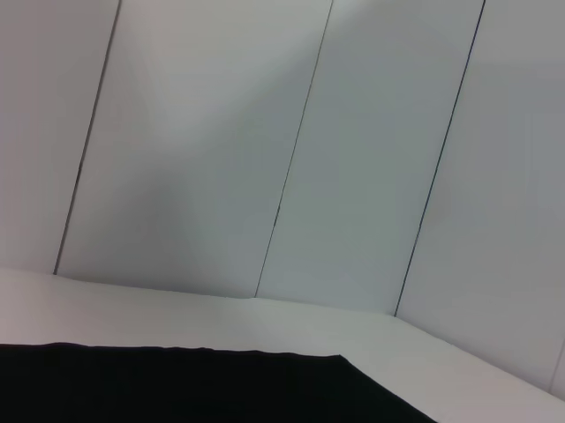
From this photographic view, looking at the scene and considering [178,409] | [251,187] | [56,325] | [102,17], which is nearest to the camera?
[178,409]

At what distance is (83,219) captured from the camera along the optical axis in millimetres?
914

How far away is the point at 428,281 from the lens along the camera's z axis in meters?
1.274

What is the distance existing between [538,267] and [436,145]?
1.255ft

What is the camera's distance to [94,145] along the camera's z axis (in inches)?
35.49

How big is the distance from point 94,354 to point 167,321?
21.4 centimetres

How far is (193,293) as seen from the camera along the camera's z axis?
40.84 inches

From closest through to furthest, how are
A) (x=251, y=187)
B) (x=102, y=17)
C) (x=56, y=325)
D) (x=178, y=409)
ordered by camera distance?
(x=178, y=409) < (x=56, y=325) < (x=102, y=17) < (x=251, y=187)

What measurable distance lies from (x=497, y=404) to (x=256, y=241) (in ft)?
1.707

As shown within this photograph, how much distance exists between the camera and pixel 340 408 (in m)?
0.631

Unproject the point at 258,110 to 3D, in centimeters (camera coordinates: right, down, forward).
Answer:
(-3.6, -20.4, 104.6)

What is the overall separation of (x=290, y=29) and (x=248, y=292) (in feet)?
1.744

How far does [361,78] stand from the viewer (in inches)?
45.69

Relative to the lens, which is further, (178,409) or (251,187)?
(251,187)

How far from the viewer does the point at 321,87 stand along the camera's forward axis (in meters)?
1.113

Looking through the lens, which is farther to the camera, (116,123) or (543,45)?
(543,45)

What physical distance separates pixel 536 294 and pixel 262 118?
2.091 feet

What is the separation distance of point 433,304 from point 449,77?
539 millimetres

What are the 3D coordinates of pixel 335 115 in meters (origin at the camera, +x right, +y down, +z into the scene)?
(0.126, -0.213, 1.143)

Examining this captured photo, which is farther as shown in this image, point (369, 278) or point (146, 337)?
point (369, 278)

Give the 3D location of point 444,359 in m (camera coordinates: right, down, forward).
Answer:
(0.318, 0.274, 1.027)

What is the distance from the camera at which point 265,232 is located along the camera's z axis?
1103 mm

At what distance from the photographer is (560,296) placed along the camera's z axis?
1.022m
